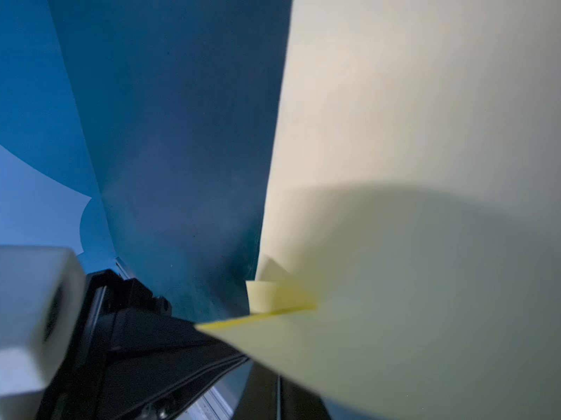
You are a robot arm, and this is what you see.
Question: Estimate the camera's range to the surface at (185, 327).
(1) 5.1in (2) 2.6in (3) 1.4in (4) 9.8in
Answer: 1

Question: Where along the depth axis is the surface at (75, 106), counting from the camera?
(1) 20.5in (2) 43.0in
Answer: 1

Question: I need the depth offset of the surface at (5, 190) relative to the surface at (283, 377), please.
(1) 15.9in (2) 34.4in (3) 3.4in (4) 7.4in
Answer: 1

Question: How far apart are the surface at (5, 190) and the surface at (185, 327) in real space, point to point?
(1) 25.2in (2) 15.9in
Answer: 1

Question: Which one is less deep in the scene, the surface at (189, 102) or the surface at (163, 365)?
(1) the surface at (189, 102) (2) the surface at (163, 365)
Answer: 2

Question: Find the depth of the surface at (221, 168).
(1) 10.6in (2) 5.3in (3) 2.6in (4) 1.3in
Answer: 2

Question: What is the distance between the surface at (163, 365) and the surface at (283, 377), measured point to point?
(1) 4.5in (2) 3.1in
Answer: 2

